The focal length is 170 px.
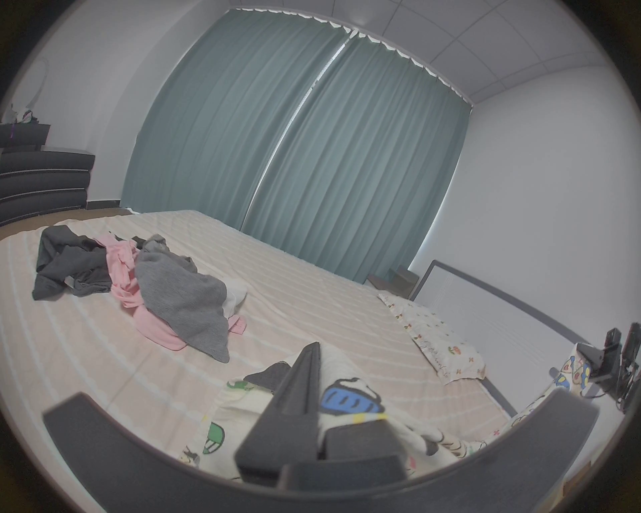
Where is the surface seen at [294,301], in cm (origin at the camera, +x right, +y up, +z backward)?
(-9.5, -17.3, -65.5)

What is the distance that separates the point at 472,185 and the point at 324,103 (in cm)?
148.7

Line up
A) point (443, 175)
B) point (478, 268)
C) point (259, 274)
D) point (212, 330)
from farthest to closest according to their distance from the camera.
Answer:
point (443, 175) → point (478, 268) → point (259, 274) → point (212, 330)

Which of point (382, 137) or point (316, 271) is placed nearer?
point (316, 271)

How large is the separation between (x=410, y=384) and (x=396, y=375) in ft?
0.180

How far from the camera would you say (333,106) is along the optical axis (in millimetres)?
1217

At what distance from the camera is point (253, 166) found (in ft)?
4.310

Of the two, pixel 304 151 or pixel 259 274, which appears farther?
pixel 304 151

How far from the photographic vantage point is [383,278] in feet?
5.698

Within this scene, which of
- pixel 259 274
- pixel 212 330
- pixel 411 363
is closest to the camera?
pixel 212 330

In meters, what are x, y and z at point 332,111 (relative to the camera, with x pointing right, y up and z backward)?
(0.114, 1.261, -1.232)

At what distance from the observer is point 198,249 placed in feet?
2.120

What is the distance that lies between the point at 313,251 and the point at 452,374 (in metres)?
1.304

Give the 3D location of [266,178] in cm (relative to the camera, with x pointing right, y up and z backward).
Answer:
(-44.3, 65.5, -135.0)

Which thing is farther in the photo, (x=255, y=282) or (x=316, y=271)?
(x=316, y=271)

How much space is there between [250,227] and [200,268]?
0.981 meters

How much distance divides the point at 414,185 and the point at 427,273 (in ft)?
2.729

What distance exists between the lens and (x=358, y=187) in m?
1.435

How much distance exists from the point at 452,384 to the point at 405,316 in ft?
1.482

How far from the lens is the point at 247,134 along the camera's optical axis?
122.7cm

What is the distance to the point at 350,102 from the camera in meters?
1.216

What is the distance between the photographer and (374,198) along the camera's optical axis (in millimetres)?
1469

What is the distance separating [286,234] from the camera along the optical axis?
1.484 m
